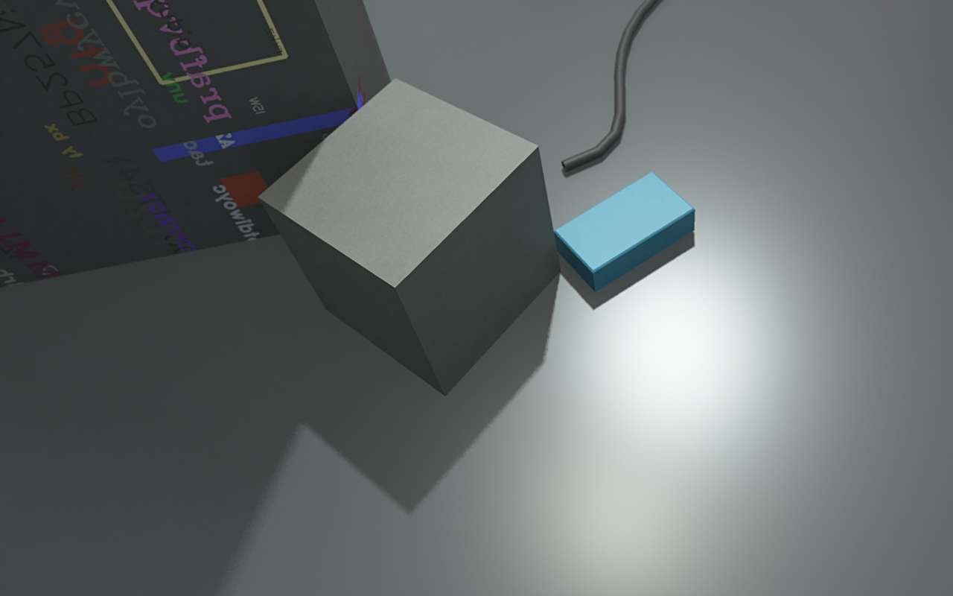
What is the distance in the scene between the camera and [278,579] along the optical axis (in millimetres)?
198

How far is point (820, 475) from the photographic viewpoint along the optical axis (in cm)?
18.8

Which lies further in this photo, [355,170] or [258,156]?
[258,156]

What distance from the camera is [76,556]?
0.212 m

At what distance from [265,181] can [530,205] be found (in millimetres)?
87

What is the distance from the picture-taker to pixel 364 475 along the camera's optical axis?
0.210m

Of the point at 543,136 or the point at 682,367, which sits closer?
the point at 682,367

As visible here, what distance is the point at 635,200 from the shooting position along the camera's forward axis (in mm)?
232

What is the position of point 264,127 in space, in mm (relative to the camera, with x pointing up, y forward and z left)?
(48, 228, 59)

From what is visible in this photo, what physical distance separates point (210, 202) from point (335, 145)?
6.2 cm

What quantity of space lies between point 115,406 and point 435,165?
0.399ft

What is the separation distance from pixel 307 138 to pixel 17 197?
9.0cm

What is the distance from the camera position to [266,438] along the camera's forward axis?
0.222m

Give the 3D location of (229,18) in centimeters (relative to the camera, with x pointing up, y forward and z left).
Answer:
(6.8, 20.0, 6.1)

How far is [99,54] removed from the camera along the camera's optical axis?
205mm

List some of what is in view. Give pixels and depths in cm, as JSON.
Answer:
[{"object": "block", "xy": [625, 231], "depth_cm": 22.6}]

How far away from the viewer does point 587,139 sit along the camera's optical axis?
0.264 meters
